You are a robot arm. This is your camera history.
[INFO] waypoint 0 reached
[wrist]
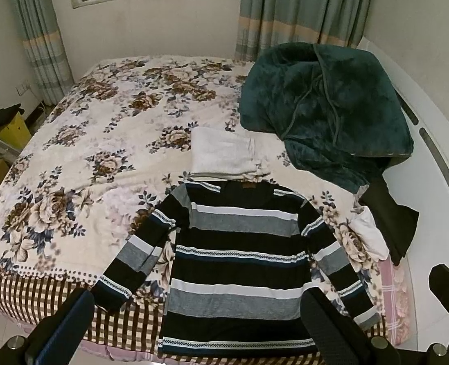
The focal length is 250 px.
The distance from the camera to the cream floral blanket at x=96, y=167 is 99.4 centimetres.
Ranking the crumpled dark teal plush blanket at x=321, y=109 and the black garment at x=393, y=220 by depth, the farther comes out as the crumpled dark teal plush blanket.
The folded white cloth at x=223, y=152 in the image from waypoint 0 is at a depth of 102.7 centimetres.
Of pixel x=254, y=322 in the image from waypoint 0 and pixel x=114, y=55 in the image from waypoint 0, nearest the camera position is pixel x=254, y=322 in the image from waypoint 0.
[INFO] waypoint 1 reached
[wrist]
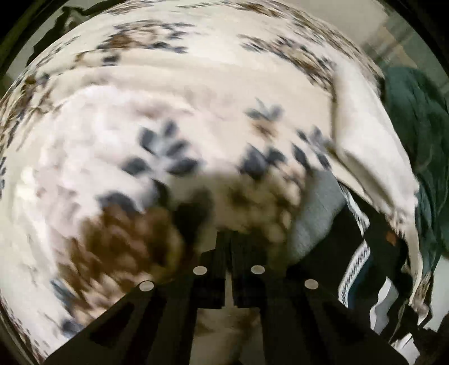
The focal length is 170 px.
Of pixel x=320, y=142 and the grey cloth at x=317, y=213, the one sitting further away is pixel x=320, y=142.
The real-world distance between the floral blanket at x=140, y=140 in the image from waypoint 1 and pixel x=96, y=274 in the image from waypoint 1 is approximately 13.3 centimetres.
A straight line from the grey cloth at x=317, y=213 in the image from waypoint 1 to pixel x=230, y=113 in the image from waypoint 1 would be 14.2 centimetres long.
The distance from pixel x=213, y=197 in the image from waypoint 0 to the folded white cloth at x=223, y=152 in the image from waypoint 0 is 20.9 centimetres.
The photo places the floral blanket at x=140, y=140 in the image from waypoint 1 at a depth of 14.7 centimetres.
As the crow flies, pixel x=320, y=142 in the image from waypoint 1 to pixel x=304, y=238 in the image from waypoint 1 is 13.6 centimetres.
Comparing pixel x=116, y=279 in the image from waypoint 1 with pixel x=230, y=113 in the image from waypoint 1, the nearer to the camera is pixel x=116, y=279 in the image from waypoint 1.
